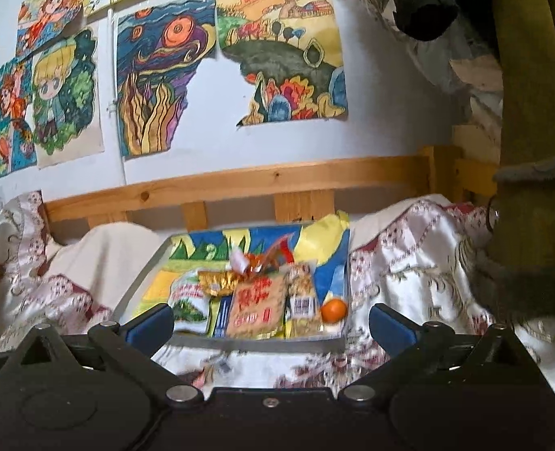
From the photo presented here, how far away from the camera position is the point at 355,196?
58.9cm

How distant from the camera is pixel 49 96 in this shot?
0.60 m

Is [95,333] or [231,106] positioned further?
[231,106]

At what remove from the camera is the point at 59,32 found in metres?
0.53

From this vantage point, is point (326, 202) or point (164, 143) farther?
point (164, 143)

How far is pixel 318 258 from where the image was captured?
1.594 feet

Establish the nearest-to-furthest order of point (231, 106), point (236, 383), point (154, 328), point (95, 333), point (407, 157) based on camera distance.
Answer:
point (95, 333) → point (154, 328) → point (236, 383) → point (407, 157) → point (231, 106)

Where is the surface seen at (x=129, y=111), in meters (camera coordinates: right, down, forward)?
(-0.345, -0.270, 0.613)

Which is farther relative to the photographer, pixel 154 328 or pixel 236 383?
pixel 236 383

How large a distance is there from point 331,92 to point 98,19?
2.067ft

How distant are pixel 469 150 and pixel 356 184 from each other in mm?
243

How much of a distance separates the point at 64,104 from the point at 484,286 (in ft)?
3.01

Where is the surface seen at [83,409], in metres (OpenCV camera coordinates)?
(-0.037, 0.035, 0.041)

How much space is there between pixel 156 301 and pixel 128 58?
55.7 cm

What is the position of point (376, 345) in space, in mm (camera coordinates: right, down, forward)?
(110, 132, 305)

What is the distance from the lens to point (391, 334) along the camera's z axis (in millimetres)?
103

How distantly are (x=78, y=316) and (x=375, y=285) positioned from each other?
47.7 cm

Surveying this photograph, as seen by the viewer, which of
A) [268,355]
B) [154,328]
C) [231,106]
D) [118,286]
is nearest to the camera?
[154,328]

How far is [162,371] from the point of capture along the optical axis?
6.1cm

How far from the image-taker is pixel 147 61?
0.58 metres

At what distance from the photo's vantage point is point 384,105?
59.1 cm

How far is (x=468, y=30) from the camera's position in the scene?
270 mm

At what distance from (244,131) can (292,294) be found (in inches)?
15.25
